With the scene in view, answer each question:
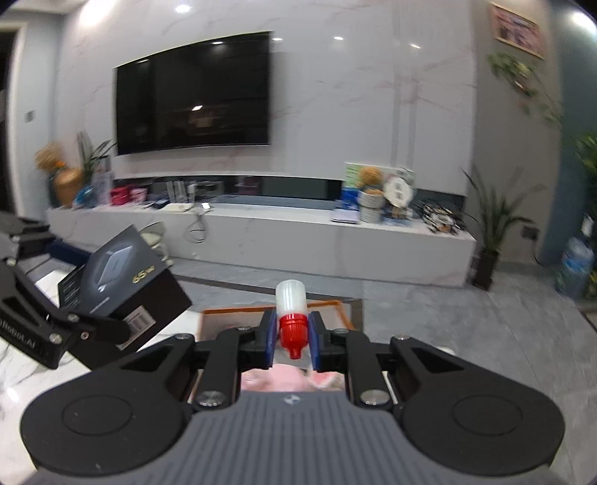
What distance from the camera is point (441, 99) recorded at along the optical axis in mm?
1292

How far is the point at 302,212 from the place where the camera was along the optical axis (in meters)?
1.649

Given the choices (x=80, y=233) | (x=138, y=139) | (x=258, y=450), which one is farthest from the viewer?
(x=80, y=233)

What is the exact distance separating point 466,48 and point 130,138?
2320 mm

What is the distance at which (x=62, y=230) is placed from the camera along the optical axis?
1.967 meters

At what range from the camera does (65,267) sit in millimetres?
1567

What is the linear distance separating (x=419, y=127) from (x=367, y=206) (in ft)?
1.909

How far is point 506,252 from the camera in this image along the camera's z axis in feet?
5.140

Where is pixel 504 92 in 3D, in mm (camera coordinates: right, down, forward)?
(1322, -1000, 1163)

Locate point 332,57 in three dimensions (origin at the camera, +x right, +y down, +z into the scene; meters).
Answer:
(0.225, -1.126, 1.330)

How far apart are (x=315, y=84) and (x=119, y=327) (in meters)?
1.640

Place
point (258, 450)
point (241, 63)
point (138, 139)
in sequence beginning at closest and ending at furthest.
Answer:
point (258, 450) → point (241, 63) → point (138, 139)

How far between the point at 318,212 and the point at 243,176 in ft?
1.790

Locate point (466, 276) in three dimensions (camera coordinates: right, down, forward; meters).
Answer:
(1.013, 0.145, 1.421)

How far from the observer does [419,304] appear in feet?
4.301

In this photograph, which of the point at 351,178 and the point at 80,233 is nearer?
the point at 351,178

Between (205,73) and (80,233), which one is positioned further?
(80,233)

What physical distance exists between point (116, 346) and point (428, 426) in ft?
0.633

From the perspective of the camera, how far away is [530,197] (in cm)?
137.0

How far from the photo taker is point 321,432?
0.048 meters

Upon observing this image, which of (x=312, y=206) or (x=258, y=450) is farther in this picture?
(x=312, y=206)

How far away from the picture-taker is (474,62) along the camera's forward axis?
1.132 metres

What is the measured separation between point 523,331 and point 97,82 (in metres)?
3.428
